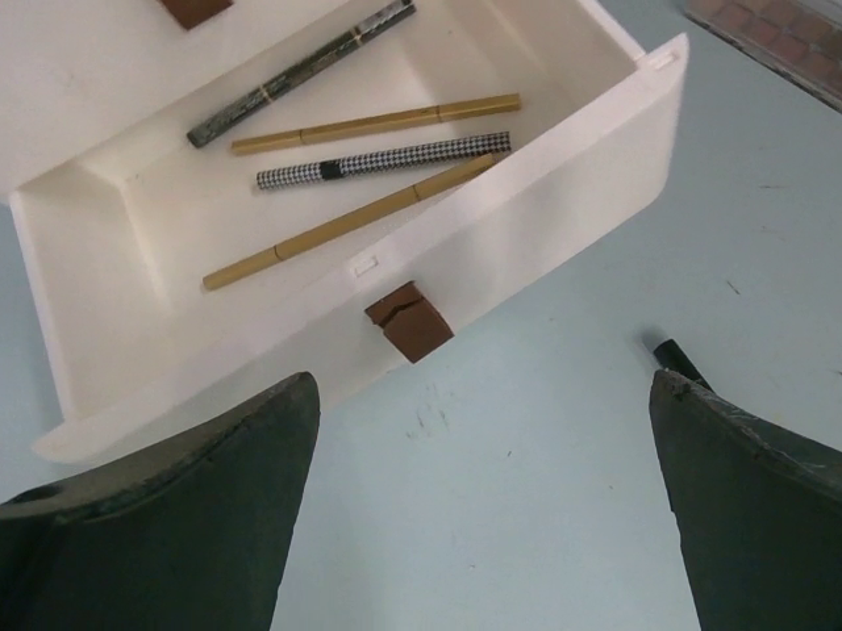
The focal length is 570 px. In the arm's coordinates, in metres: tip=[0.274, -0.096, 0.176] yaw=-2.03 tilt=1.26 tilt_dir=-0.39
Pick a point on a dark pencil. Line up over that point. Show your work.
Dark pencil: pixel (283, 86)
Where the gripper would land: (555, 459)
Gap right in the image ≈ -0.125 m
Gap up in the image ≈ 0.187 m
Image right, in the arm's axes = (cos(yaw), sin(yaw)) = (cos(-2.03), sin(-2.03)) = (-0.443, -0.896)
Image up, in the arm's axes = (-sin(yaw), cos(yaw)) = (0.896, -0.443)
Move = gap right * image right + gap up * image up = -0.125 * (-0.443, -0.896) + 0.187 * (0.896, -0.443) = (0.223, 0.029) m
Goal = tip + move = (0.274, -0.096) + (0.223, 0.029) = (0.497, -0.067) m
Length of the move = sqrt(0.223^2 + 0.029^2) = 0.225 m
Lined up to begin with (within 0.02 m)? 0.225 >= 0.02, so no
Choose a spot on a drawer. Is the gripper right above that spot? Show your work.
Drawer: pixel (144, 213)
Where the gripper would land: (555, 459)
Gap right in the image ≈ -0.203 m
Gap up in the image ≈ 0.124 m
Image right, in the arm's axes = (cos(yaw), sin(yaw)) = (cos(-2.03), sin(-2.03)) = (-0.443, -0.896)
Image up, in the arm's axes = (-sin(yaw), cos(yaw)) = (0.896, -0.443)
Move = gap right * image right + gap up * image up = -0.203 * (-0.443, -0.896) + 0.124 * (0.896, -0.443) = (0.201, 0.127) m
Goal = tip + move = (0.274, -0.096) + (0.201, 0.127) = (0.475, 0.031) m
Length of the move = sqrt(0.201^2 + 0.127^2) = 0.238 m
Lined up (within 0.02 m)? 0.238 >= 0.02, so no
